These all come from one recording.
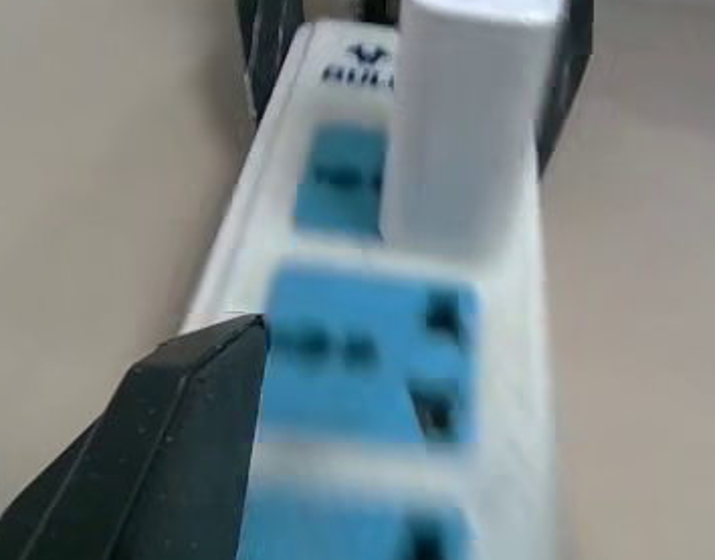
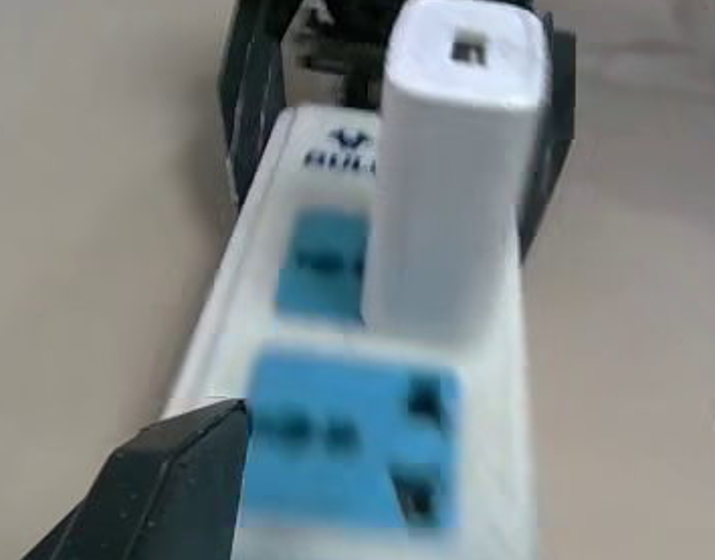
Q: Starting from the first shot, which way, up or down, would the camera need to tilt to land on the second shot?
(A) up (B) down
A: (A) up
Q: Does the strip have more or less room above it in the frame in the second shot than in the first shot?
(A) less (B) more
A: (B) more
